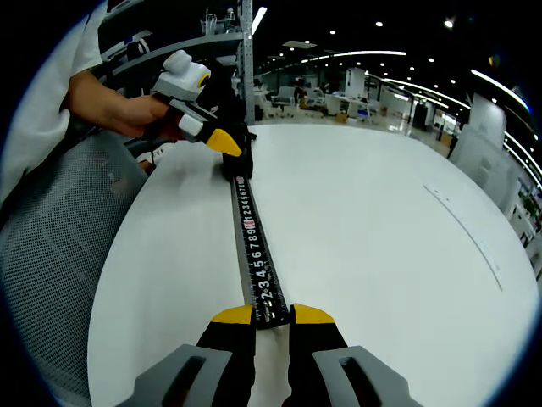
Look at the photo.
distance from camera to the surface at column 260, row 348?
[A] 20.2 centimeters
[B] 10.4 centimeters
B
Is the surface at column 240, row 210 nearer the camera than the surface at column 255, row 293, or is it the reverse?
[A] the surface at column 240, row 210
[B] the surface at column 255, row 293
B
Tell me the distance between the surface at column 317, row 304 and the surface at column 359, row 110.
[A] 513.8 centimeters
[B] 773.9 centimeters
A
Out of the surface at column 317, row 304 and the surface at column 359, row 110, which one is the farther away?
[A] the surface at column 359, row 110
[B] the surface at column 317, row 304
A
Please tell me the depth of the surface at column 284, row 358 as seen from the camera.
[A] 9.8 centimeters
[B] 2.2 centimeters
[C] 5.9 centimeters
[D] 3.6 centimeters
A
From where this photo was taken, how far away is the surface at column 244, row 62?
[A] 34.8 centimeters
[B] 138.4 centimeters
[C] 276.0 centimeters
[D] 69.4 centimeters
D
